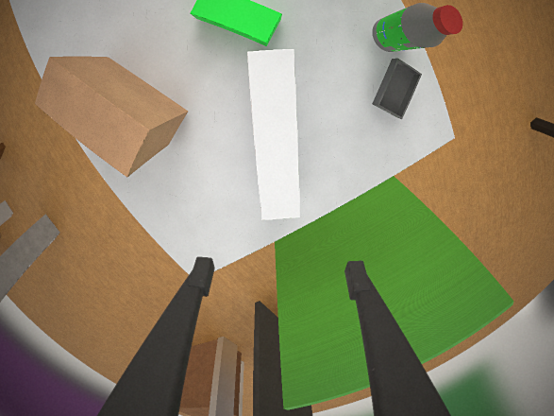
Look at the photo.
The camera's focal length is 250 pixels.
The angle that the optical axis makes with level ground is 61°.
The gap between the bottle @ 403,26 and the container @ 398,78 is 1.0 cm.
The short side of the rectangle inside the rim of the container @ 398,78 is 4.1 cm.
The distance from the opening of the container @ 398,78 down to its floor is 1.7 cm.
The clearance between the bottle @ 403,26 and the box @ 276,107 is 12.4 cm.
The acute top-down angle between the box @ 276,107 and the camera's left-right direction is 86°.
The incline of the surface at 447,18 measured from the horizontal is 0°.
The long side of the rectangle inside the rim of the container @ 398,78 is 7.2 cm.
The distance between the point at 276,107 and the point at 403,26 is 17.6 cm.
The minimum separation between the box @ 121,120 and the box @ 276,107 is 9.5 cm.
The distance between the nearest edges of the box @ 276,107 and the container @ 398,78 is 11.8 cm.
